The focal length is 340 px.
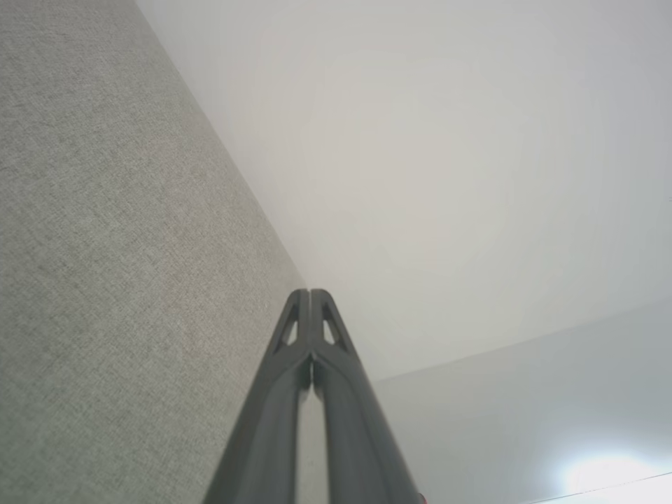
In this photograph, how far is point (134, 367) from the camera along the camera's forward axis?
18.5cm

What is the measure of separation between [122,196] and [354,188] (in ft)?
1.418

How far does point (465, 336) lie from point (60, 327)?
75.9 centimetres

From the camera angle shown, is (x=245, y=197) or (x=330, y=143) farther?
(x=330, y=143)

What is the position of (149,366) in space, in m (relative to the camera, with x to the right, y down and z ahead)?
(-0.108, 0.067, 0.195)

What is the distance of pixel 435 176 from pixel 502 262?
226mm

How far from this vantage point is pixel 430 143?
562 millimetres

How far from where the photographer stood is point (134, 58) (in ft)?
0.973

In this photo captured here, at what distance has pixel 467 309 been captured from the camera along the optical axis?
0.734 metres

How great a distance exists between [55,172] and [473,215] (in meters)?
0.600

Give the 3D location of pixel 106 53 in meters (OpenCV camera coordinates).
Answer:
(-0.188, -0.164, 0.263)

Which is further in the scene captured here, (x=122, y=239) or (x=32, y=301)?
(x=122, y=239)

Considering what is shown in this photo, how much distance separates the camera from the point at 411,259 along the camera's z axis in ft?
2.222

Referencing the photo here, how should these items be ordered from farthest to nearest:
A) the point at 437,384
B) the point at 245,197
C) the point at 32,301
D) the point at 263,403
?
1. the point at 437,384
2. the point at 245,197
3. the point at 32,301
4. the point at 263,403

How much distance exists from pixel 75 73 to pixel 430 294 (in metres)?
0.658

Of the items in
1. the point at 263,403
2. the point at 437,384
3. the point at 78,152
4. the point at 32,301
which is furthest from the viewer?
the point at 437,384

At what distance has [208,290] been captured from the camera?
265mm

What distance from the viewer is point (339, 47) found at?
49.6 cm

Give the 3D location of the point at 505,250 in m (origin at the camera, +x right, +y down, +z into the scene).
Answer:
(0.316, -0.004, 0.659)

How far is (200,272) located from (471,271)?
56.2 cm

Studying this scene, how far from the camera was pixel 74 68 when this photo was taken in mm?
221

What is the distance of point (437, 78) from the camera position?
51.1 centimetres

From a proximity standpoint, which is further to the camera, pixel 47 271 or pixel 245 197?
pixel 245 197
